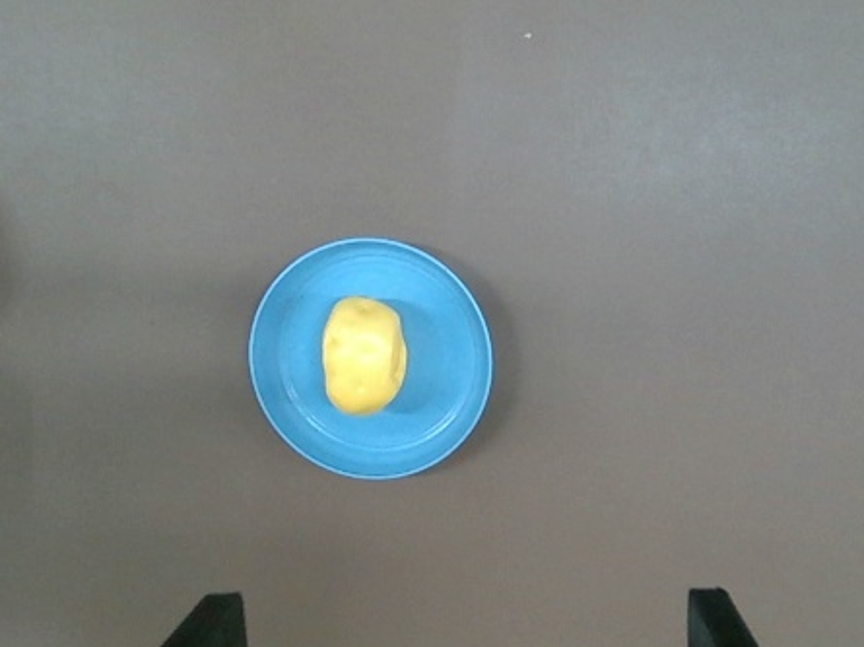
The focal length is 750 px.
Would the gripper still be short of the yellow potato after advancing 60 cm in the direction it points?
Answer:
No
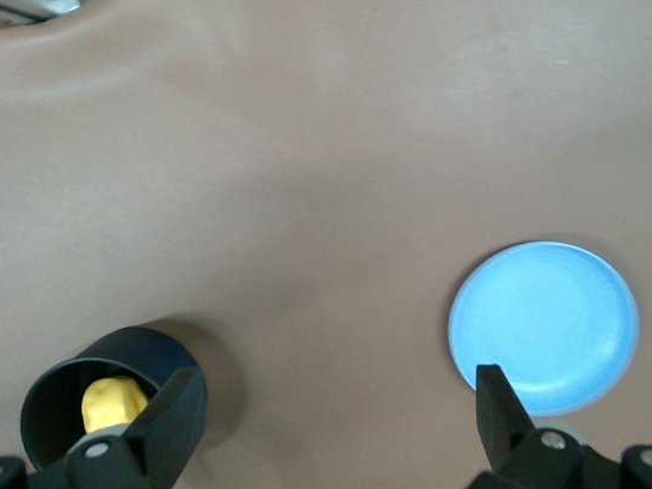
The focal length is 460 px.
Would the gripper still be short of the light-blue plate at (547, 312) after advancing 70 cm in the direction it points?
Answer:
No
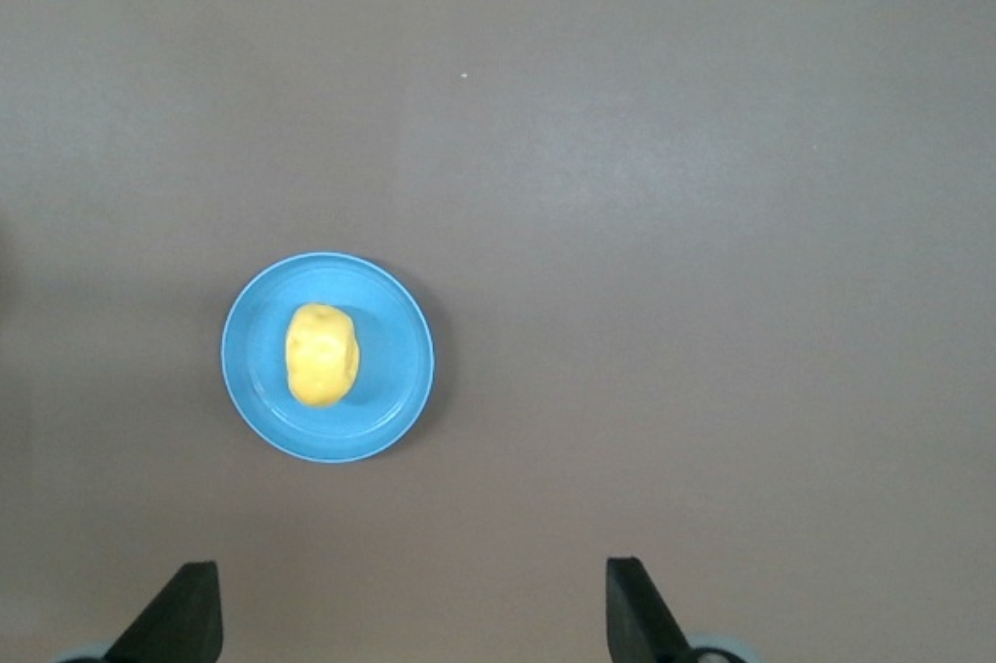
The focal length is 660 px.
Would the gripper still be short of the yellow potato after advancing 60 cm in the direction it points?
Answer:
No
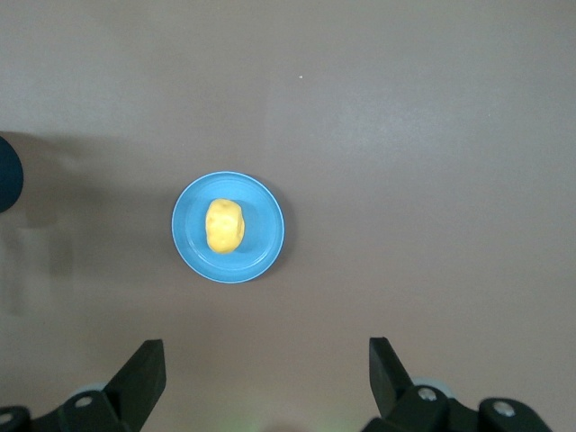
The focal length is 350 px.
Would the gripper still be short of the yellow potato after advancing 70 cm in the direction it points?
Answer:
No
